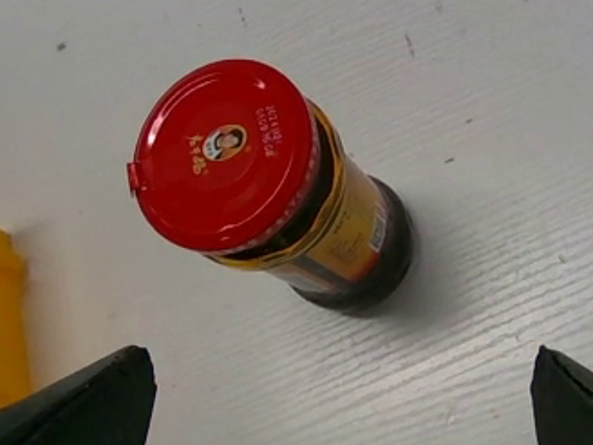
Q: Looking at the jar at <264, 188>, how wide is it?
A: approximately 6.1 cm
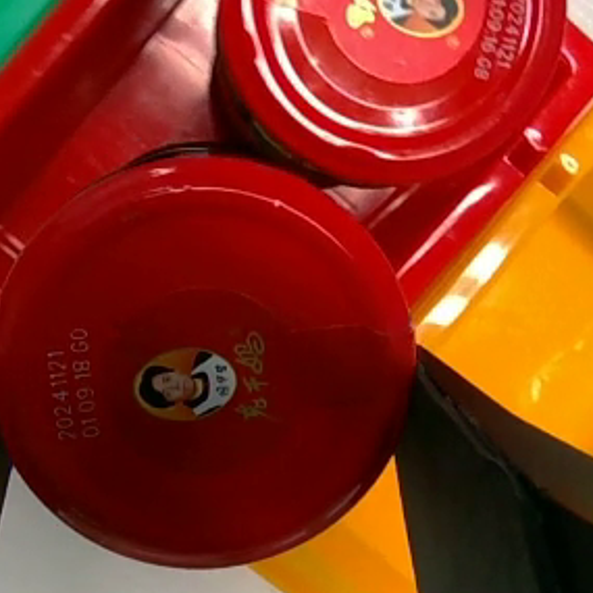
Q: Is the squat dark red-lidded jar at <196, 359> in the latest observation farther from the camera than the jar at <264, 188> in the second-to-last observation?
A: no
